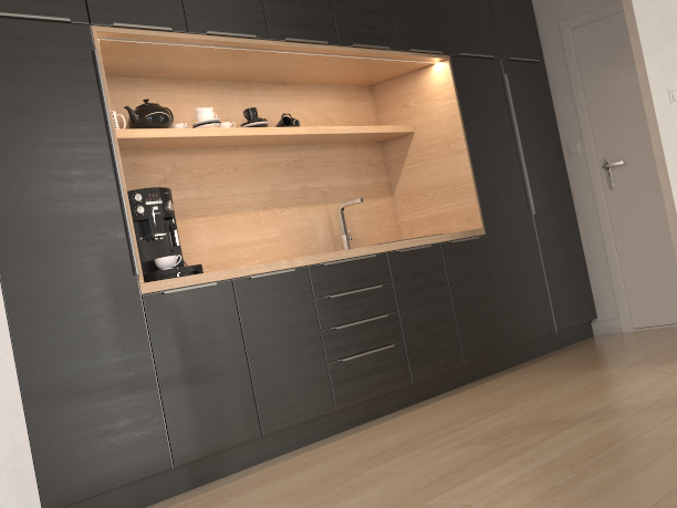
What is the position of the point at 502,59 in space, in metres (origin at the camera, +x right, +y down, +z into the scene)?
(1.06, -1.26, 6.37)

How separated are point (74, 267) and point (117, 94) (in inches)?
52.3

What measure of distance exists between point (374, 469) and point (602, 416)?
0.93 meters

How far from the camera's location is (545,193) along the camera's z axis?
6499mm

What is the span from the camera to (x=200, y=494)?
3802 millimetres

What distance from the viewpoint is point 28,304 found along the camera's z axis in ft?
11.3

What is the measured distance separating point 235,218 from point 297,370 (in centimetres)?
105

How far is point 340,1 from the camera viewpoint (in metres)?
5.14

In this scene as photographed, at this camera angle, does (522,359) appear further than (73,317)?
Yes

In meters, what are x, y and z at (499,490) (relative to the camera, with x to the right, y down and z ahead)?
(0.48, 0.71, 2.99)

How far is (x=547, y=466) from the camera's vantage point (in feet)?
10.5

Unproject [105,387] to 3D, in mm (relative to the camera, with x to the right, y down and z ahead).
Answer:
(-870, 500, 3634)

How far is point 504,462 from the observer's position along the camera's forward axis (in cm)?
337

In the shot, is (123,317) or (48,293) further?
(123,317)

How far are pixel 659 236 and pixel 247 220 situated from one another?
2845 mm

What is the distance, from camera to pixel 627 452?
3.18 meters

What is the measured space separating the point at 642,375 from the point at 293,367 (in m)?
1.64

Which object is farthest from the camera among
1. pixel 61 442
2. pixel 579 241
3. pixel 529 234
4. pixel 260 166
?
pixel 579 241

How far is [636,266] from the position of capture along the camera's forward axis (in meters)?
6.55

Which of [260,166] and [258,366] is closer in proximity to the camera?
[258,366]

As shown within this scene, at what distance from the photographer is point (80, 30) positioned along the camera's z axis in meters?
3.81

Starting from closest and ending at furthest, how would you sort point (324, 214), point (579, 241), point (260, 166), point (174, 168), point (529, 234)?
point (174, 168)
point (260, 166)
point (324, 214)
point (529, 234)
point (579, 241)

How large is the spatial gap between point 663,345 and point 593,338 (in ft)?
3.51
